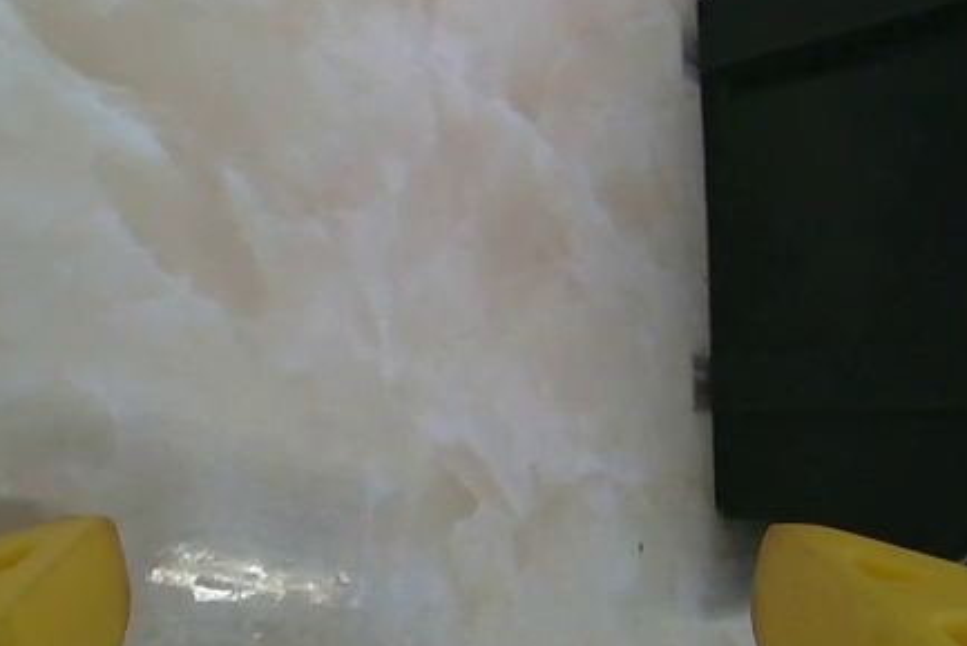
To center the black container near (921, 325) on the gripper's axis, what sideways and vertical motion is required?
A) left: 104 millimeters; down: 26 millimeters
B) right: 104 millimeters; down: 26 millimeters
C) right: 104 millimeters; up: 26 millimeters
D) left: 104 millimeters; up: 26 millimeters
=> B
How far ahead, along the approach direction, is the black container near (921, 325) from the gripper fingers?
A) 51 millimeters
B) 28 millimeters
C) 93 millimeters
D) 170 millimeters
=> C
